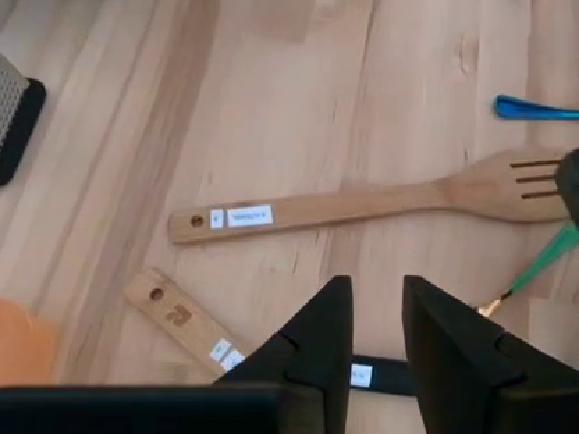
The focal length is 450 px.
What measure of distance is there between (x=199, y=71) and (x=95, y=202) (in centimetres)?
11.9

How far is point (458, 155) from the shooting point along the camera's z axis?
0.324 m

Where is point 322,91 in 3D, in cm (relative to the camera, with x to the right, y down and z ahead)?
(2.5, -9.4, 33.7)

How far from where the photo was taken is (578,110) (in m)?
0.340

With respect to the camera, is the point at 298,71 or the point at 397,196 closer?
the point at 397,196

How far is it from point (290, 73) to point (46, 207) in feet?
0.618

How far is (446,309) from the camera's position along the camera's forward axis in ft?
0.269

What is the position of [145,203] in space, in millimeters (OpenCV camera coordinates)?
(-92, -8, 302)

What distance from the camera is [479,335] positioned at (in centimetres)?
7.0

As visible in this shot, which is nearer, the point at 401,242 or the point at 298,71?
the point at 401,242

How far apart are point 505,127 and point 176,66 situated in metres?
0.252

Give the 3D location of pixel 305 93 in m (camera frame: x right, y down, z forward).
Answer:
(0.013, -0.091, 0.335)

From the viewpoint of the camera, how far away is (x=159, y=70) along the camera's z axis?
0.336 m

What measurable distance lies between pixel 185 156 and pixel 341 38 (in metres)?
0.155

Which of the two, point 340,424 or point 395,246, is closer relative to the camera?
point 340,424

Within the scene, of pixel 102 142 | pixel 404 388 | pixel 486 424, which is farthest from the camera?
pixel 102 142

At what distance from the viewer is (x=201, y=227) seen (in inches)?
11.44

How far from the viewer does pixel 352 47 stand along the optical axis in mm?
351

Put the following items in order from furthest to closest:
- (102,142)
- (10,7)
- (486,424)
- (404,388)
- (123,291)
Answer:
(10,7)
(102,142)
(123,291)
(404,388)
(486,424)

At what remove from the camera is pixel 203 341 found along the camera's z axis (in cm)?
26.7

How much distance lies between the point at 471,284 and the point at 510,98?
0.514 feet

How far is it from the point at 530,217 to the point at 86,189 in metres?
0.302

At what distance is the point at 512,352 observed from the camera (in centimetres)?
6.4
